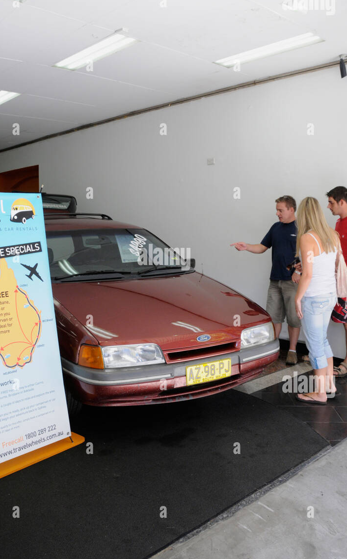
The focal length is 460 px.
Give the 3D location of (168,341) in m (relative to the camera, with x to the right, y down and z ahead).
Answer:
(-0.03, 0.39, 2.92)

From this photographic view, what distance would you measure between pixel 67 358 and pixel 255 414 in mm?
1529

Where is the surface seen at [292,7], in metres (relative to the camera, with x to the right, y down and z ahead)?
(0.97, -2.22, 3.79)

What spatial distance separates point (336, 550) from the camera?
2.11 m

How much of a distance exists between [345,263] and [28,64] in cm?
402

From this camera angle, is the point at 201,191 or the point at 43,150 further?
the point at 43,150

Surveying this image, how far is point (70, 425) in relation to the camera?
3.35 metres

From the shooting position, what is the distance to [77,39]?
14.7 ft

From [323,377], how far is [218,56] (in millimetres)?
3431

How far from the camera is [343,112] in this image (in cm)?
482

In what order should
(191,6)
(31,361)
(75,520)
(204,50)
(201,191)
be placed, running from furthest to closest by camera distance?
(201,191), (204,50), (191,6), (31,361), (75,520)

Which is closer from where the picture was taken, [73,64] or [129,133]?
[73,64]

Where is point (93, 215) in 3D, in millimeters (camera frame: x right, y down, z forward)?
(-865, -694, 4961)

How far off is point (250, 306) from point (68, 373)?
4.84ft

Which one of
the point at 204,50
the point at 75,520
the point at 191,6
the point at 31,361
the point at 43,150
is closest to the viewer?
the point at 75,520

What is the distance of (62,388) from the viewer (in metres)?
2.91

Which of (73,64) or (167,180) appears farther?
(167,180)

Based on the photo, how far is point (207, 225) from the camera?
21.0 feet

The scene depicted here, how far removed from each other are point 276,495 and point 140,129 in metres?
6.06

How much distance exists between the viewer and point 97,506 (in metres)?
2.39

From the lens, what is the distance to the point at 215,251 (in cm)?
635

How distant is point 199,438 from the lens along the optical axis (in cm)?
315

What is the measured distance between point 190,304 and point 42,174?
7.55m
